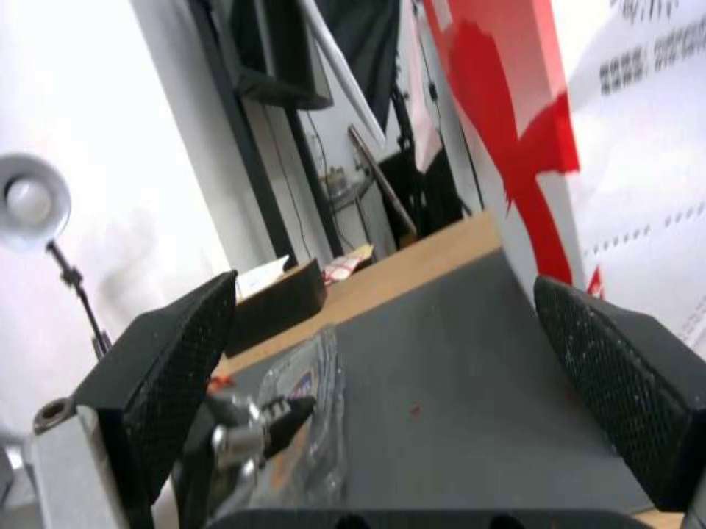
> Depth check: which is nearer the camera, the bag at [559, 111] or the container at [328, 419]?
bag
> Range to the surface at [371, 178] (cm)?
253.0
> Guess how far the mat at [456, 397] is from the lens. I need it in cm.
32.1
